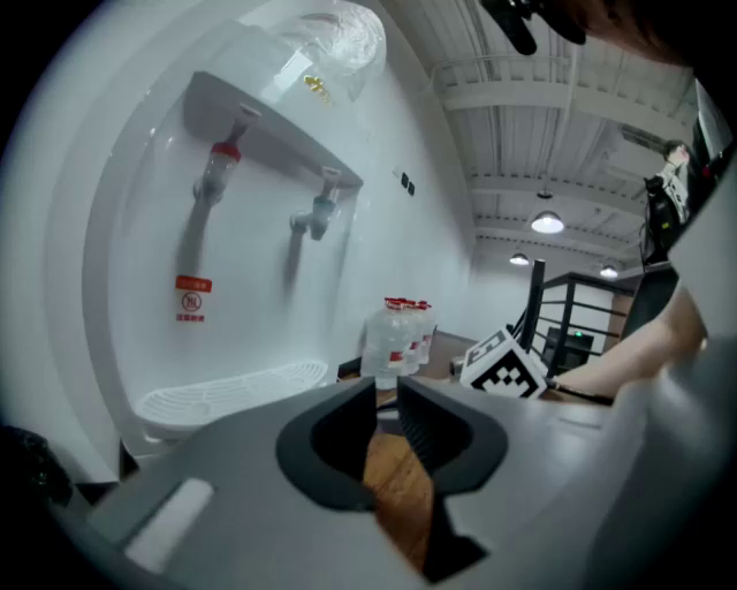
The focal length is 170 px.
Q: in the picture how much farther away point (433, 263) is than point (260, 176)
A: About 154.1 centimetres.
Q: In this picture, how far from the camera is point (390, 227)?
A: About 104.2 centimetres.
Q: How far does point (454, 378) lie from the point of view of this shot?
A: About 18.6 centimetres.
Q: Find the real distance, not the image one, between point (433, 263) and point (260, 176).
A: About 171.4 centimetres.
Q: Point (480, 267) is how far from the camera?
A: About 341.8 centimetres.
